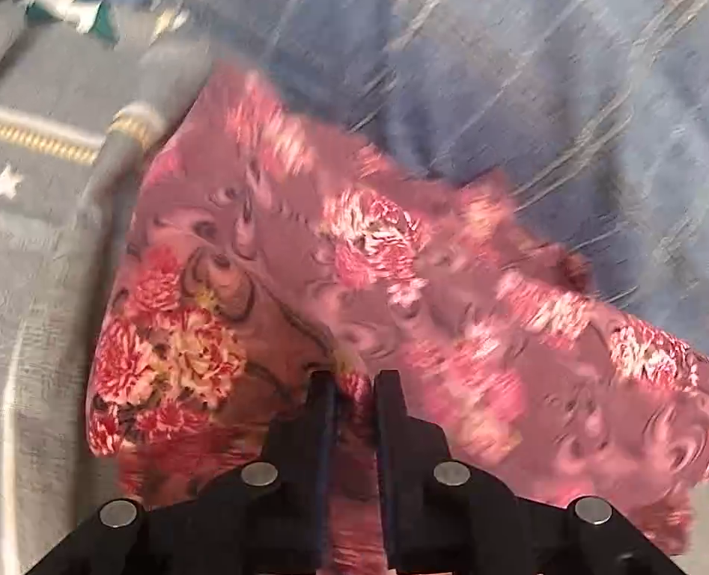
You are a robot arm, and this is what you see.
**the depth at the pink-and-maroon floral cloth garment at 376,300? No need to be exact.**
Around 18 centimetres.

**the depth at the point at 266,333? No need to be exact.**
Around 15 centimetres.

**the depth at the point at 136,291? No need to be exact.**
Around 13 centimetres.

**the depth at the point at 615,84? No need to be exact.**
Around 24 centimetres.

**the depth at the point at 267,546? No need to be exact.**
Around 7 centimetres.

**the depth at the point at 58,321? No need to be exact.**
Around 13 centimetres.

